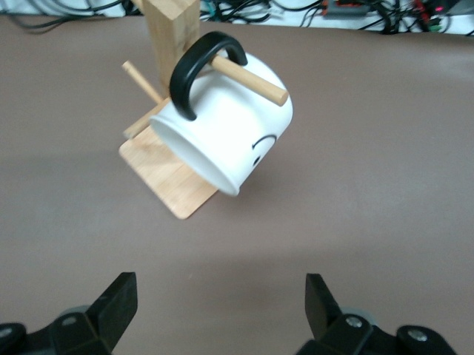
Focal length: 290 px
Measured from the fingertips, the black handle at pixel <206, 47> is 5.7 inches away.
You point straight at the white cup at pixel <238, 126> after moving 0.4 inches right and 3.8 inches up.
The axial distance from the jaws to the white cup at pixel <238, 126> is 2.0 inches.
